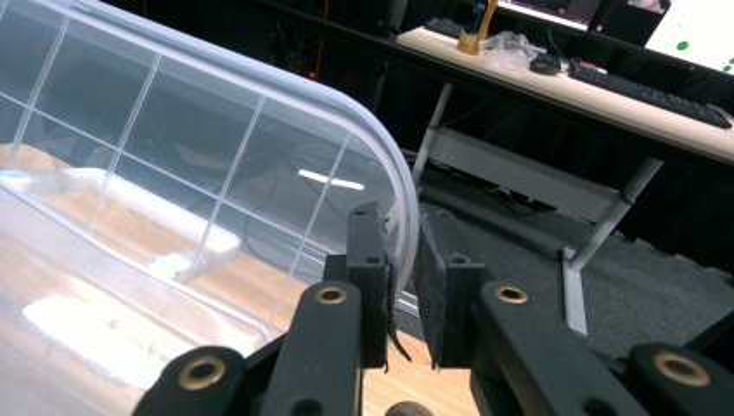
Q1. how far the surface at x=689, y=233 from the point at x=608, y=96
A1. 1.17m

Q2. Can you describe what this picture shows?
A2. A black gripper is at the rim of a clear plastic bin on a wooden surface, with a desk holding computer equipment in the background.

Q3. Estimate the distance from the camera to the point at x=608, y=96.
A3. 1.00m

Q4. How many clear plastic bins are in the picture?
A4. There is one clear plastic bin.

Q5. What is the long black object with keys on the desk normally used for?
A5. Typing on a computer

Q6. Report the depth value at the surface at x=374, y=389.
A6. 0.31m

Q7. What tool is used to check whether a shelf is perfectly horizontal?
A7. A spirit level

